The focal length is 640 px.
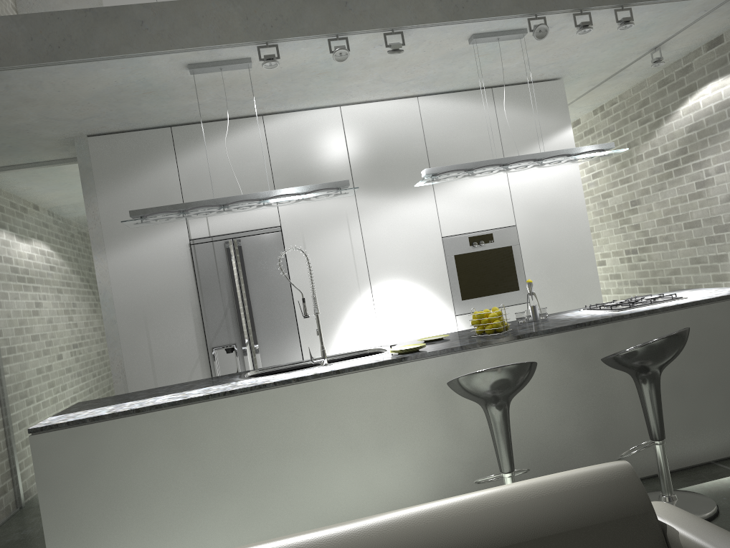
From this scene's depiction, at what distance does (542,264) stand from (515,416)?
2.39 m

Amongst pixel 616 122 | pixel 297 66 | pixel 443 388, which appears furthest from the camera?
pixel 616 122

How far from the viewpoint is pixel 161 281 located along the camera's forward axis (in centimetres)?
520

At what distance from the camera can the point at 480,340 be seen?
3.74 metres

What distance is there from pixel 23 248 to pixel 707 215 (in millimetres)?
6210

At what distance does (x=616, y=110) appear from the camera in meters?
6.99

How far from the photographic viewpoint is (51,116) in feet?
15.1

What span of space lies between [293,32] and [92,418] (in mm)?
2530

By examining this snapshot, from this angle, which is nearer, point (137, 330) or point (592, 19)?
point (592, 19)

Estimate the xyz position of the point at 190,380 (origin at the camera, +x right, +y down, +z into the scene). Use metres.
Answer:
(-1.43, 0.87, 5.20)

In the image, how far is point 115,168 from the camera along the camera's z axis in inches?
204

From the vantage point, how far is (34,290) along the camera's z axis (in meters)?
5.64

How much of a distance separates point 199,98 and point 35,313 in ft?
8.26

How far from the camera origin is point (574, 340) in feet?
12.2

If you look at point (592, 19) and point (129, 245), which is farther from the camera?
point (129, 245)

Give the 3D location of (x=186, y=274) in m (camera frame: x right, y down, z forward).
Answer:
(-1.47, 0.00, 5.23)

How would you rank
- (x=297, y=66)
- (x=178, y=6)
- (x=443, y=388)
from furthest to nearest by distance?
(x=297, y=66) → (x=178, y=6) → (x=443, y=388)

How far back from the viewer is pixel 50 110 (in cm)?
448

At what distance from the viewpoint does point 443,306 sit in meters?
5.57

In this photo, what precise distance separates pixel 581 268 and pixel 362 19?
3.08 metres

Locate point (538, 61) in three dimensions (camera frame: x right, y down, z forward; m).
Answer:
(1.44, -1.76, 5.27)

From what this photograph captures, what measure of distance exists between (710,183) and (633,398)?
2.97 metres

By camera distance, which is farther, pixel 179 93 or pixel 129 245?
pixel 129 245
